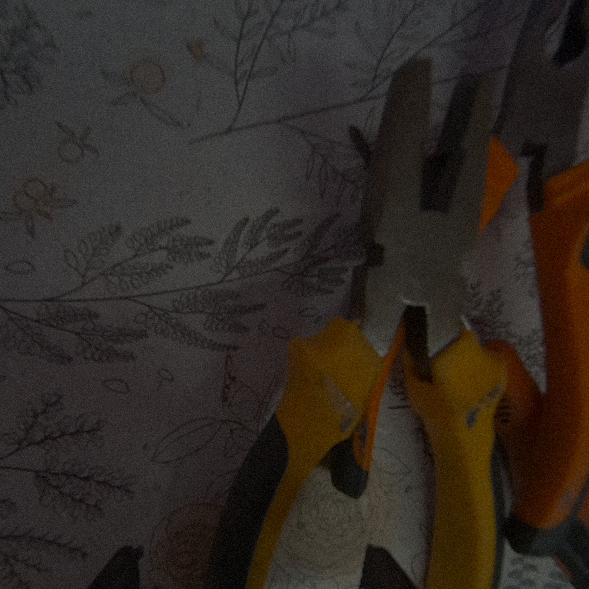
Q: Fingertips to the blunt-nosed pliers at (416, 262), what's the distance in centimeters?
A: 7.7cm
